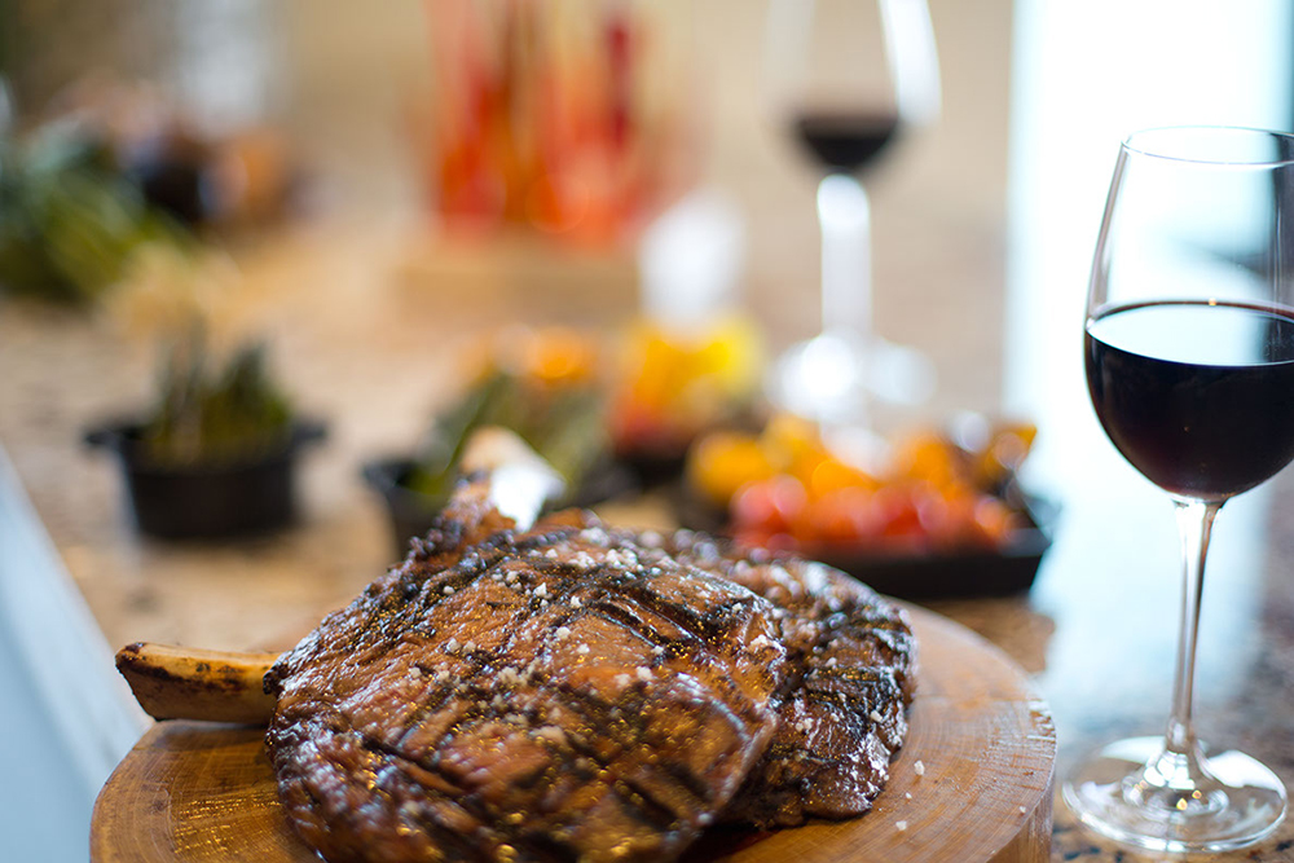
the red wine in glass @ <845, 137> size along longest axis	5.6 cm
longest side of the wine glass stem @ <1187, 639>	9.4 cm
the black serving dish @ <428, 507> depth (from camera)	92.2 cm
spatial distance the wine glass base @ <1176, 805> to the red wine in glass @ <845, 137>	57.9 cm
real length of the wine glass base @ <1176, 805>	7.5 cm
